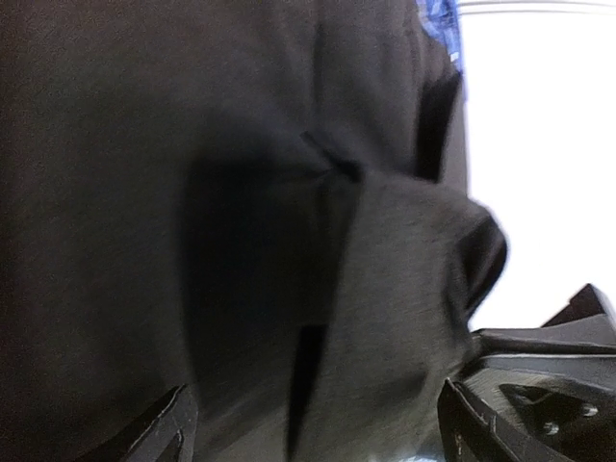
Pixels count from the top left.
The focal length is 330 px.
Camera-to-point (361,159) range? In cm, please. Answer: 18 cm.
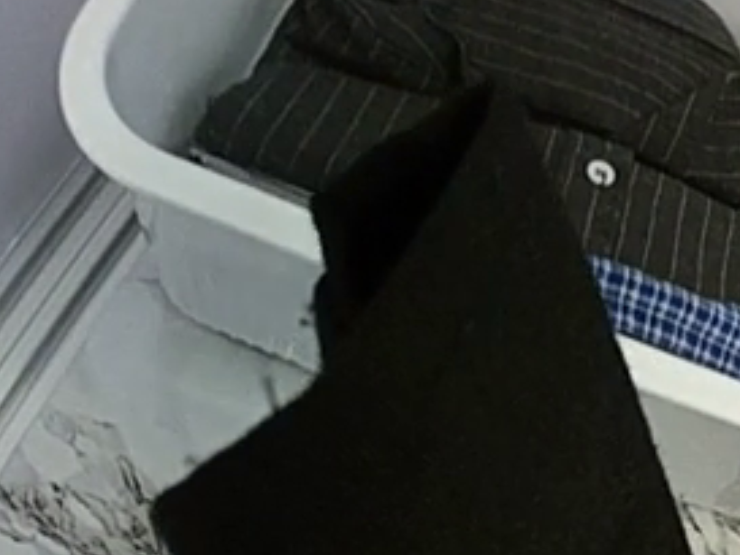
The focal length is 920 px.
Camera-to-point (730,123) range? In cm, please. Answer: 37 cm.
